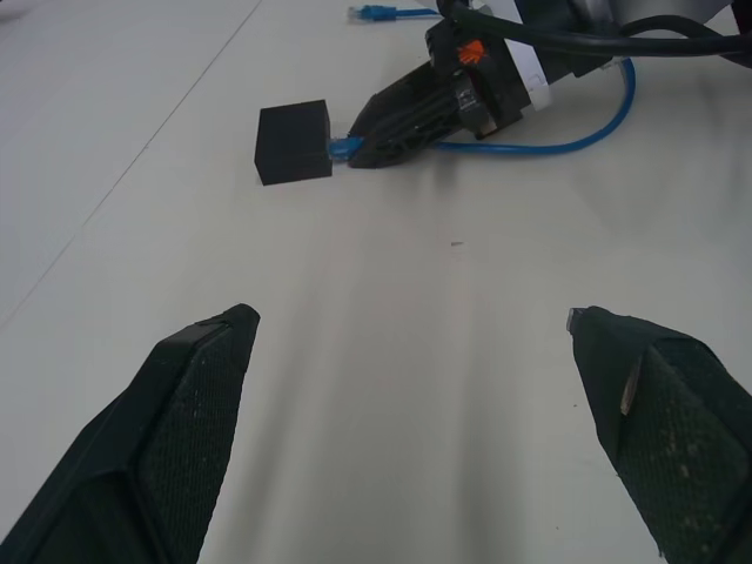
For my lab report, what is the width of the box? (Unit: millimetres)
46 millimetres
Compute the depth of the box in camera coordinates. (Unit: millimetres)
280 millimetres
